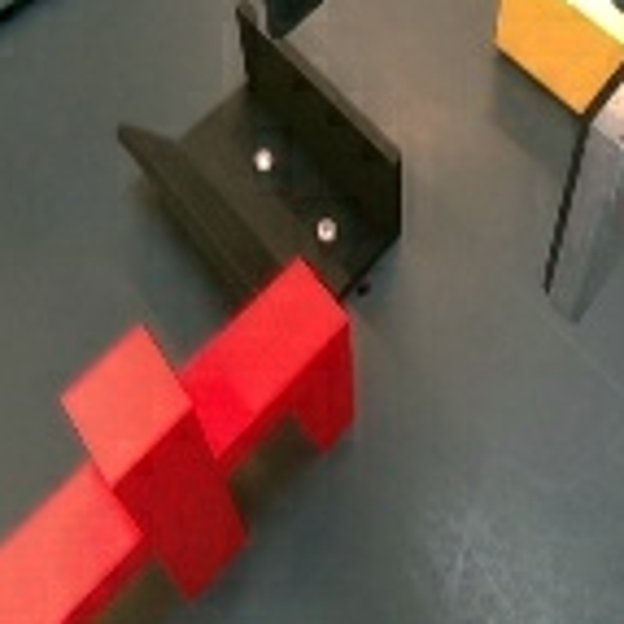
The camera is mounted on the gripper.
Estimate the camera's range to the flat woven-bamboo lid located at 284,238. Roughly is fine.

Not visible

